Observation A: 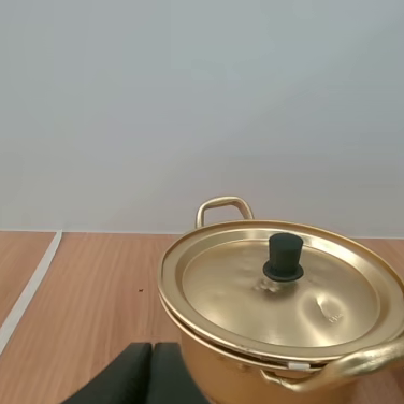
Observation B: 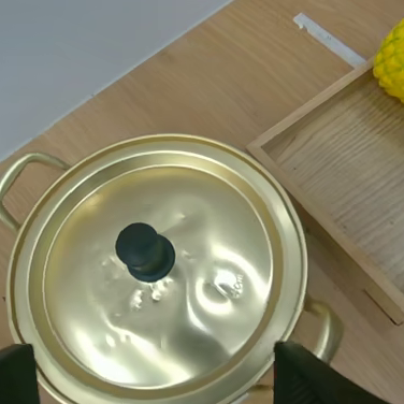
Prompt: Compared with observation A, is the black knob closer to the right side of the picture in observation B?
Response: no

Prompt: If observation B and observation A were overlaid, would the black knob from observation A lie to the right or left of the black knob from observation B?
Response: right

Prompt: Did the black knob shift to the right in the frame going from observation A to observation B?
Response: no

